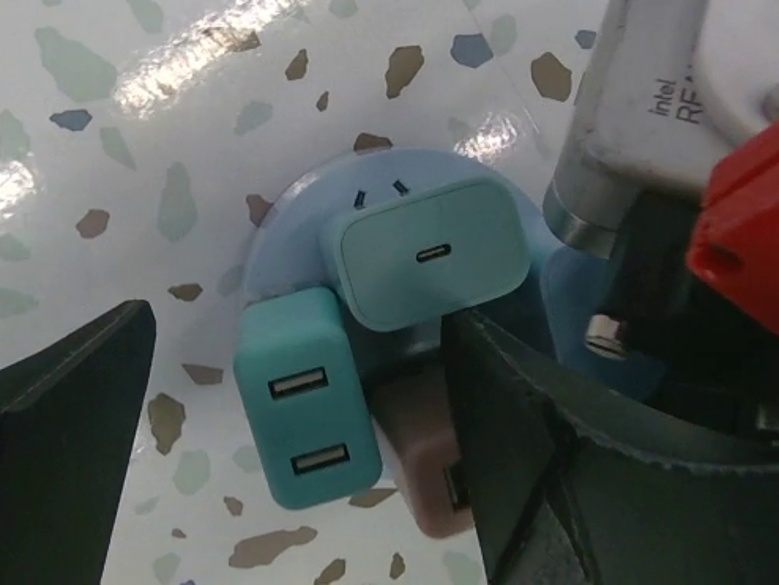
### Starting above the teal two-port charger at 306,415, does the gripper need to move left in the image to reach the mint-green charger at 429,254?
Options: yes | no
no

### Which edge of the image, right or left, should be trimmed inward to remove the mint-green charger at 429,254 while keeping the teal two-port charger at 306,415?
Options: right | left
right

